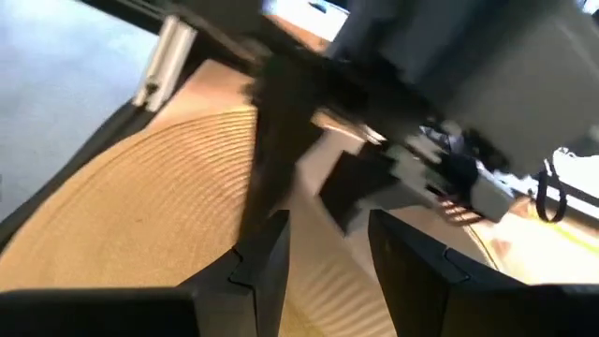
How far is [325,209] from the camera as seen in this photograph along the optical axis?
15.0cm

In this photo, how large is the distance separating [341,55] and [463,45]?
5.0cm

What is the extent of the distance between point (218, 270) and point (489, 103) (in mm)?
77

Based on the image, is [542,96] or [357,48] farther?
[357,48]

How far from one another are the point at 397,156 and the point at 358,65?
0.04 m

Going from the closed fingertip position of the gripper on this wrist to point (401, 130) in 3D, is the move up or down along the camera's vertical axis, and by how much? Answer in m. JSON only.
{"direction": "up", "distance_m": 0.034}

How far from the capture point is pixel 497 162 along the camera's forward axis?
9.3 centimetres

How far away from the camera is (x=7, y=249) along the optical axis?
6.06 inches

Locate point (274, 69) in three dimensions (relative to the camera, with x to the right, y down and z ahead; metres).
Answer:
(-0.011, -0.036, 0.111)

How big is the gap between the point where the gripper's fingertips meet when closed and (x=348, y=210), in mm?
37

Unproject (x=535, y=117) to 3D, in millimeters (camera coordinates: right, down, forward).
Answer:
(62, -14, 80)

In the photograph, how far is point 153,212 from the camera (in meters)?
0.20

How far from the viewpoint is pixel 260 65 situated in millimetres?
111

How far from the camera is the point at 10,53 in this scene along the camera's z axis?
123.7cm

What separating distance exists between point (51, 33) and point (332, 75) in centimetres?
184.8

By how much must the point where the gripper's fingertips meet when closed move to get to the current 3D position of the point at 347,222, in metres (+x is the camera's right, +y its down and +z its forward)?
(0.010, 0.007, 0.039)

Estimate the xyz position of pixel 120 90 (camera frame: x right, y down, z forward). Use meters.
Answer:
(-0.823, -0.351, 1.340)

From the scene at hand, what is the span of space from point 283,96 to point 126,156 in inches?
6.21

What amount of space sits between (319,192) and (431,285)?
9.0 centimetres

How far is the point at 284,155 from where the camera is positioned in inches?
4.94

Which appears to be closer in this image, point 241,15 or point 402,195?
point 241,15

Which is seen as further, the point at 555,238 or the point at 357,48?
the point at 555,238

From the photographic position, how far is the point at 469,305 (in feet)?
0.17

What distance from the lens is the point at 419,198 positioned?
0.14 m

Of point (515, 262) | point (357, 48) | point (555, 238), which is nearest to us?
point (357, 48)

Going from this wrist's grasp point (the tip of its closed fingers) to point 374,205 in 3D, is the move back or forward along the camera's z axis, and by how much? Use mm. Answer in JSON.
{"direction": "forward", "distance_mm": 34}

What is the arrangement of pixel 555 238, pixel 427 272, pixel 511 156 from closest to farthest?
pixel 427 272 < pixel 511 156 < pixel 555 238
